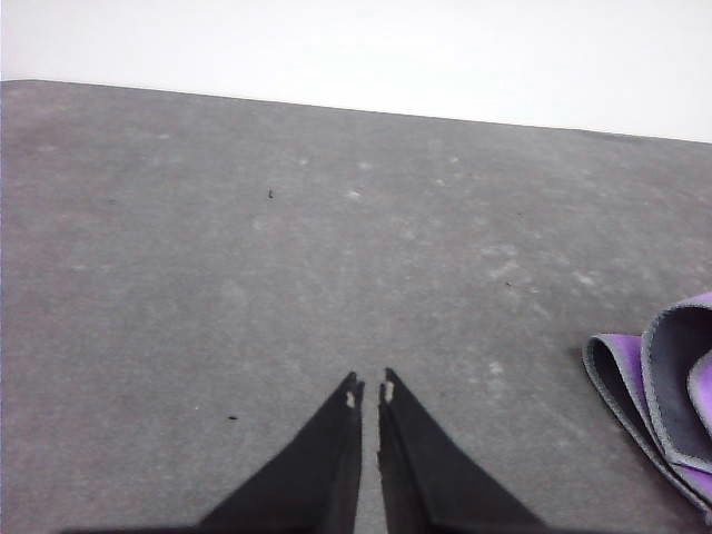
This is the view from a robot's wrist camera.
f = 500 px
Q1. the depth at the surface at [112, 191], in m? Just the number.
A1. 0.423

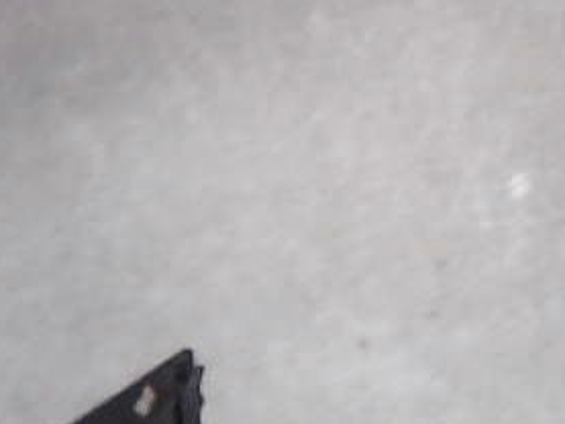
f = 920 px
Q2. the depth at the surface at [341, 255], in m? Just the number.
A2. 0.362

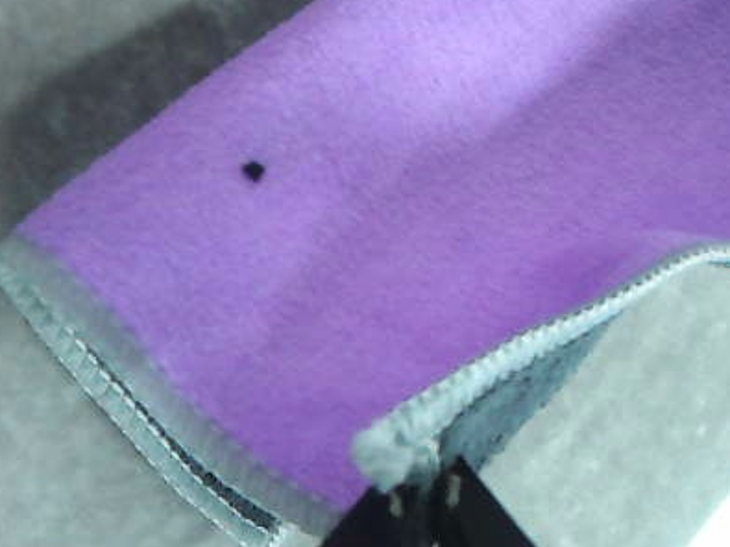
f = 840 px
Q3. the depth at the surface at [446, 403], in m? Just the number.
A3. 0.112

